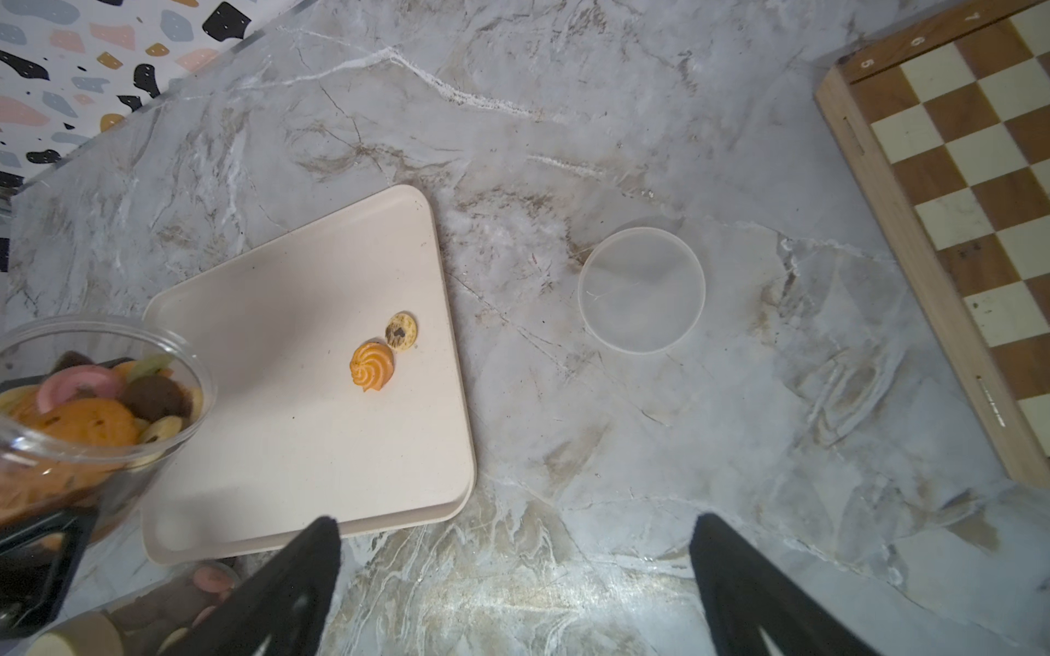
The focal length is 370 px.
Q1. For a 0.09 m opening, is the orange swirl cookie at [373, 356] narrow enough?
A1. Yes

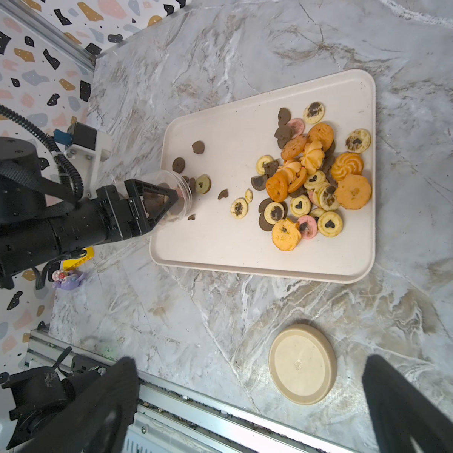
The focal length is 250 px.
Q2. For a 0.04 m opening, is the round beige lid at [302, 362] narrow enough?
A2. No

